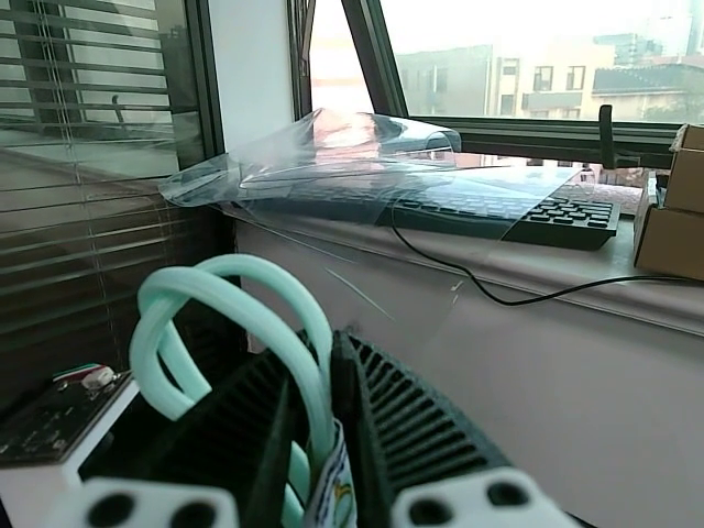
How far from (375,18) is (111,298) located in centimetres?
67.4

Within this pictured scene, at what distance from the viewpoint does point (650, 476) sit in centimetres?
50.2

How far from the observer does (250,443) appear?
0.306ft

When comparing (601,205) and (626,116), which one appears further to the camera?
(626,116)

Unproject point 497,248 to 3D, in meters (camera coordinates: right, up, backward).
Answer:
(0.144, 0.018, -0.541)

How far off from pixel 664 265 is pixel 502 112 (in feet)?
1.907

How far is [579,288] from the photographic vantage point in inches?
18.52

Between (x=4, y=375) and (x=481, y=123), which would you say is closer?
(x=4, y=375)

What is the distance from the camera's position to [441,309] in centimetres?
59.8

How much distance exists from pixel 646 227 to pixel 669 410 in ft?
0.583

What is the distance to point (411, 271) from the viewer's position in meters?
0.609

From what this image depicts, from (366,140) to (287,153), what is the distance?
0.142 meters

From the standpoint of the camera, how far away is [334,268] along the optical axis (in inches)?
27.49

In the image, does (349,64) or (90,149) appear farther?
(349,64)

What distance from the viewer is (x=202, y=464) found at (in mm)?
87

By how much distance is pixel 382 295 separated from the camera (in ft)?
2.146

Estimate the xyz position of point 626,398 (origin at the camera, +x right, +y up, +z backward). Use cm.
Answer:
(25.8, -13.3, -49.3)
